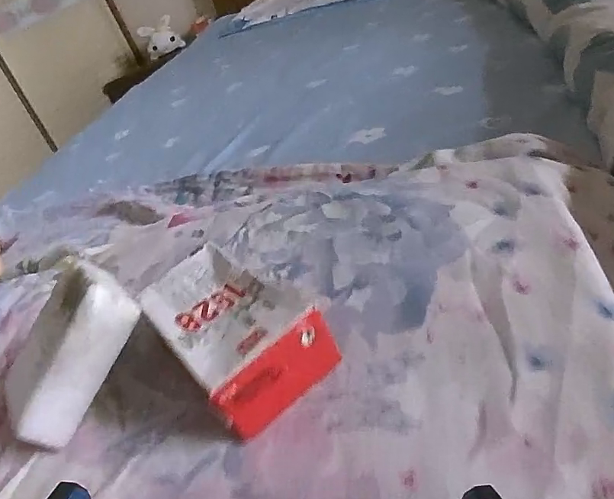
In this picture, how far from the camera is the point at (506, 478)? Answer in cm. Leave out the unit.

11.7

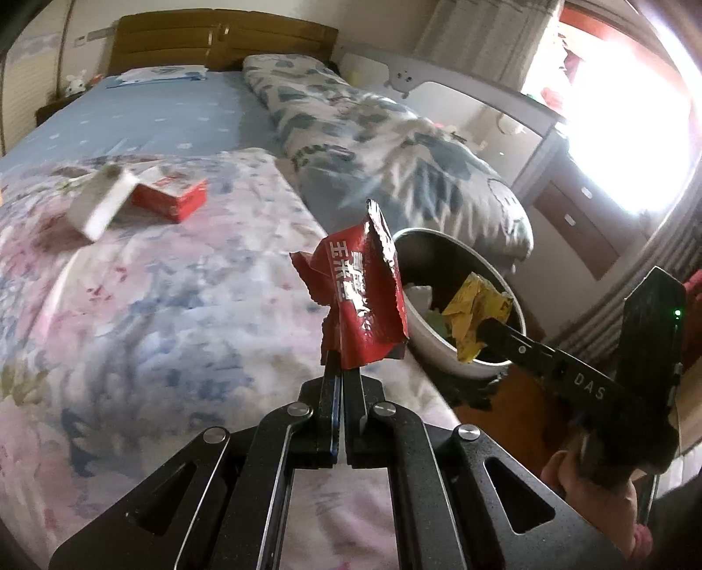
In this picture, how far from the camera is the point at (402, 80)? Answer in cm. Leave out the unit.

108.4

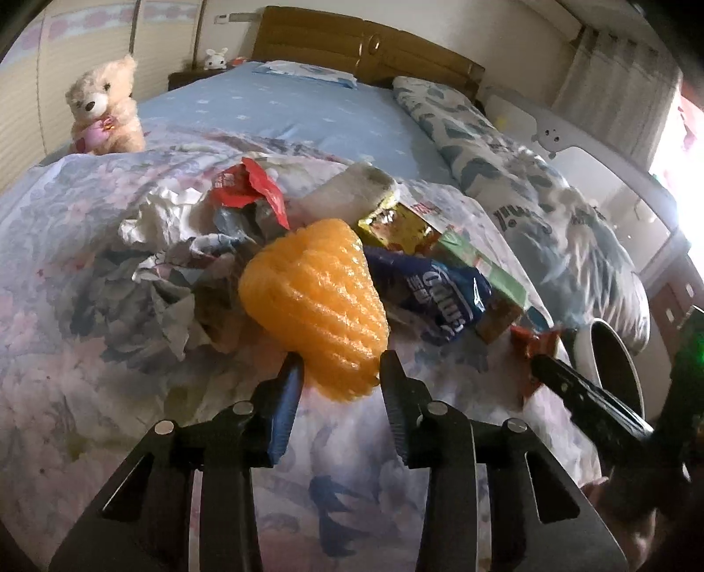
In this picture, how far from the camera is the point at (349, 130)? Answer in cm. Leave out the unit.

69.9

